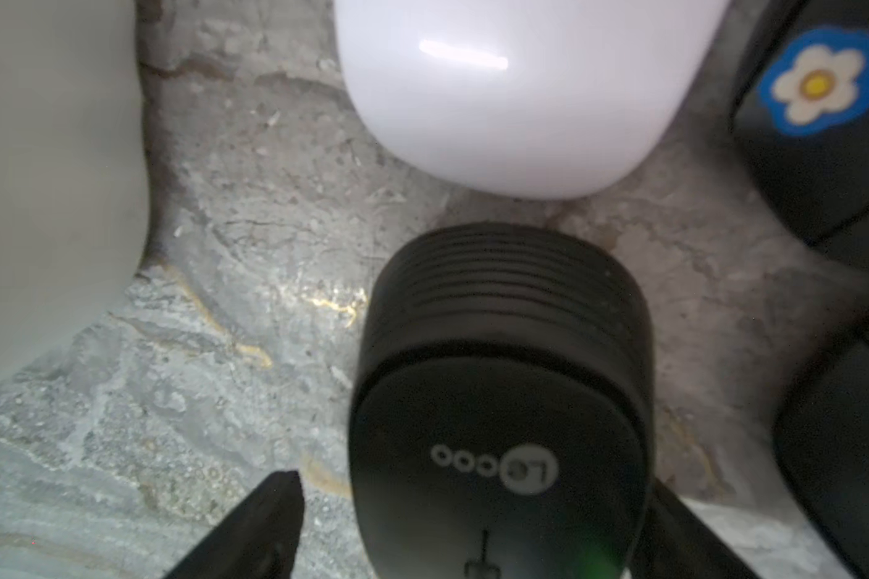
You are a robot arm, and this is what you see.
What is the fingertip distance to the flower sticker at (818, 89)? Round it. Use a full sentence.
Measured at the fingertips, my distance to the flower sticker at (818, 89) is 9cm.

